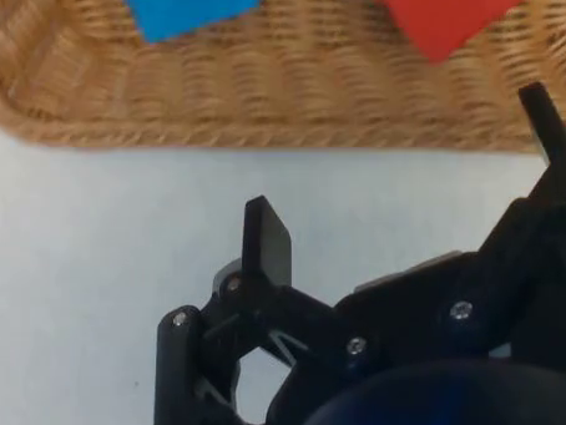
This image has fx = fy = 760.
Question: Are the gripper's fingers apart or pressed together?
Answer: Apart

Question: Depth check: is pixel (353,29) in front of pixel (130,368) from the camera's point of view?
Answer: yes

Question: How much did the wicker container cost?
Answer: Can't tell from the photo

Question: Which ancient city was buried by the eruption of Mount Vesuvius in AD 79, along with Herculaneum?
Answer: Pompeii was buried along with Herculaneum in that eruption.

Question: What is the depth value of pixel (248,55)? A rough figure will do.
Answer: about 14 in

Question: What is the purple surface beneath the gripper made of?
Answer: The surface beneath the gripper is white, not purple, and its material isn't clear.

